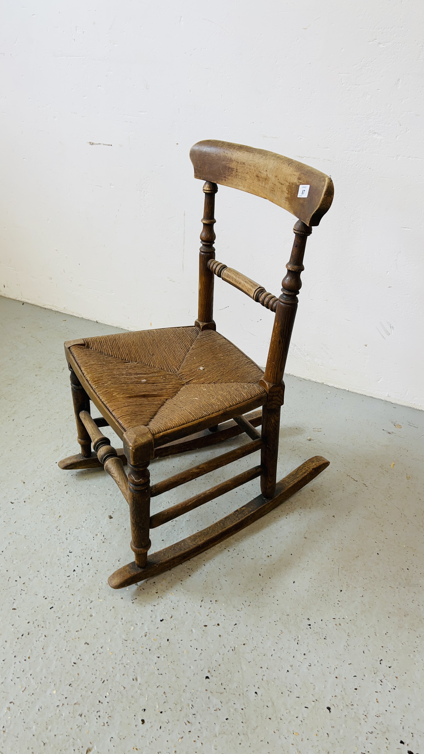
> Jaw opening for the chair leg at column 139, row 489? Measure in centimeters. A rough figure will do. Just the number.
4
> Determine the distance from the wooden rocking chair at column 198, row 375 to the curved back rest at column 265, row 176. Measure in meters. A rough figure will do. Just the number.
0.47
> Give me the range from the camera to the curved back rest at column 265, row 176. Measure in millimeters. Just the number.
1302
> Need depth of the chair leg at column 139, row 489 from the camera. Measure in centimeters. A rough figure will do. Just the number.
126
